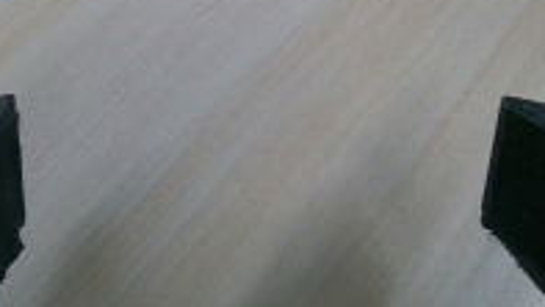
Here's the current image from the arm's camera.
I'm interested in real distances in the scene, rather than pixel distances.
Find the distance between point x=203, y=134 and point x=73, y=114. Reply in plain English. Best guess: 29 millimeters.
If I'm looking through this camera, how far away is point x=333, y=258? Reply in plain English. The camera is 129 millimeters from point x=333, y=258.
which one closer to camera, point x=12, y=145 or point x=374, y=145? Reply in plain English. The nearer one is point x=12, y=145.
